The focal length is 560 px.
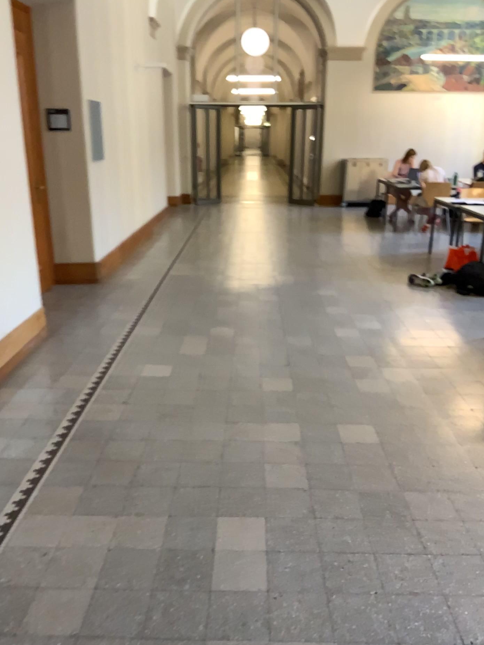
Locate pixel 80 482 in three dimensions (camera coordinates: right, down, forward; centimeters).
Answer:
(-73, 72, 254)

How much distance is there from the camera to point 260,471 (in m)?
2.64

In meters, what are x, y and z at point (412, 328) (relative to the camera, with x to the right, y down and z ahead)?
(1.38, 0.05, 4.57)

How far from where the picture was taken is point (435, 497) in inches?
96.6

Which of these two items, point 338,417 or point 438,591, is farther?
point 338,417

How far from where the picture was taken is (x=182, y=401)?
332 cm

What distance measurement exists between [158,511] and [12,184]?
2.52 meters

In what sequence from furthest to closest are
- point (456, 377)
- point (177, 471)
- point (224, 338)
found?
point (224, 338)
point (456, 377)
point (177, 471)

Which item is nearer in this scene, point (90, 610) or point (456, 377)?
point (90, 610)

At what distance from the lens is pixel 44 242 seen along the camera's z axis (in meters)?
4.71

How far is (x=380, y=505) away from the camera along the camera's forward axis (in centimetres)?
240

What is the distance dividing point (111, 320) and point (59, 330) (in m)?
0.44

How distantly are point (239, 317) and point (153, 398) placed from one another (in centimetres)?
156

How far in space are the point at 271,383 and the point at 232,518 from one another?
1.34 metres

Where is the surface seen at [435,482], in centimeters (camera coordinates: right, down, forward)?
(88, 72, 256)

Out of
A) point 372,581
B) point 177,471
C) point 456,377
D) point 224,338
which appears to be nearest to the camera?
point 372,581

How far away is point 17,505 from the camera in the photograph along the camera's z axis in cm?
236

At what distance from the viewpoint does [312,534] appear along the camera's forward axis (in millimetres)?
2221

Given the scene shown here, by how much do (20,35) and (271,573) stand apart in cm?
420

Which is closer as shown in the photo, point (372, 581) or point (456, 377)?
point (372, 581)

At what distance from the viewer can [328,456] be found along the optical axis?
109 inches

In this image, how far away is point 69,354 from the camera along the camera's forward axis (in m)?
3.98

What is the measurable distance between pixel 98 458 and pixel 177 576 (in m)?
0.88
